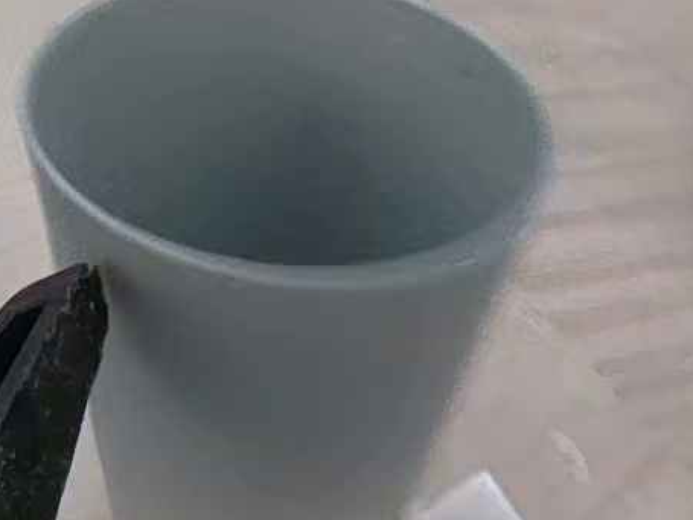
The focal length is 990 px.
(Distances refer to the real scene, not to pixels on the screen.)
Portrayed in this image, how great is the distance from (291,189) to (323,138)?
13mm

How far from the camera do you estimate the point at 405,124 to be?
0.187 meters

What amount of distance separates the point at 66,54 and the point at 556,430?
16.7 cm

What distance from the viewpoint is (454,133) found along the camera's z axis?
0.181 metres

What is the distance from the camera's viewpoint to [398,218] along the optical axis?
0.193 metres

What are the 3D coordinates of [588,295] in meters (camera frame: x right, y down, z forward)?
(0.077, 0.011, 0.314)

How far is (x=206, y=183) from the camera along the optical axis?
195mm

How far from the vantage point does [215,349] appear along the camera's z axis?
14.1 cm

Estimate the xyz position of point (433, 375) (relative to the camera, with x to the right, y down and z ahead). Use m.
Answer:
(0.014, 0.018, 0.155)

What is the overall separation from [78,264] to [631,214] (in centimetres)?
25.2

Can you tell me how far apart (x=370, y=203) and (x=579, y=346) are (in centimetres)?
12.4

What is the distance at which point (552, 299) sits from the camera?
0.309 m

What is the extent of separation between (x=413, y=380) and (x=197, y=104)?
6.9cm

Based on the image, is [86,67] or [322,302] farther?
[86,67]

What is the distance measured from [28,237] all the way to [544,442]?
0.534ft

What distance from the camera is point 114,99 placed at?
17.5 centimetres

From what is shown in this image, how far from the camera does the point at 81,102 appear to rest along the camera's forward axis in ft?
0.554

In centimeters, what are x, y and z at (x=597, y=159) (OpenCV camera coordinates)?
(9.5, -3.8, 37.5)

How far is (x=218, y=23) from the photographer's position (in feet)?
0.589
